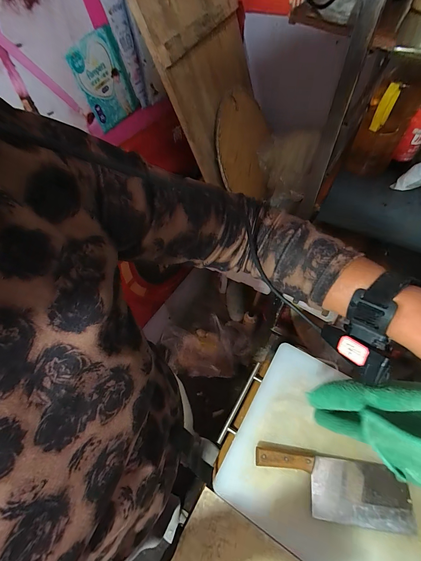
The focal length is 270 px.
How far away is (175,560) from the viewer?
0.466 metres

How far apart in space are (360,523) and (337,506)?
42mm

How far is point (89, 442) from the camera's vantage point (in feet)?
0.670

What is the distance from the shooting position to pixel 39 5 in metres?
0.488

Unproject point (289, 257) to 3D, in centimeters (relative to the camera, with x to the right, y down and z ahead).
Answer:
(8.6, -2.5, 29.0)

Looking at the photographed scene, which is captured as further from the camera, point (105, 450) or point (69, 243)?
point (105, 450)

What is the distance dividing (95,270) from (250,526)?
57.1 cm

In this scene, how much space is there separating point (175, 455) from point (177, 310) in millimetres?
1137

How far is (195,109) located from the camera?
73.4 centimetres

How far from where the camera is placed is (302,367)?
65.1 centimetres

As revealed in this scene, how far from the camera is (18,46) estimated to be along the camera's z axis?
1.596 ft

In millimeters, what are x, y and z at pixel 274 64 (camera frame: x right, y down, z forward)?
(238, -802, 988)

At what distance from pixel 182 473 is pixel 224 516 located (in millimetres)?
751

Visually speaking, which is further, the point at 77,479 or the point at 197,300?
the point at 197,300

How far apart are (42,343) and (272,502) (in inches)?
21.70

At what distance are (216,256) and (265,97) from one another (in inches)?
42.94

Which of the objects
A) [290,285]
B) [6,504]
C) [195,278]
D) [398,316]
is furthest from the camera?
[195,278]

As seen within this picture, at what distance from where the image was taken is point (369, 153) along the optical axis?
0.717 meters

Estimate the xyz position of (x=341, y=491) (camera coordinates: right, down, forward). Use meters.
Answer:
(0.252, 0.407, 0.513)

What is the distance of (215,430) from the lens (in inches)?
48.71

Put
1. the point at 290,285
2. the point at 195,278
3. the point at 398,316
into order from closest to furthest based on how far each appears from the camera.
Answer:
the point at 398,316, the point at 290,285, the point at 195,278

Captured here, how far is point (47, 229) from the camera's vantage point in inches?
6.86

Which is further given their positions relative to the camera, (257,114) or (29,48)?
(257,114)
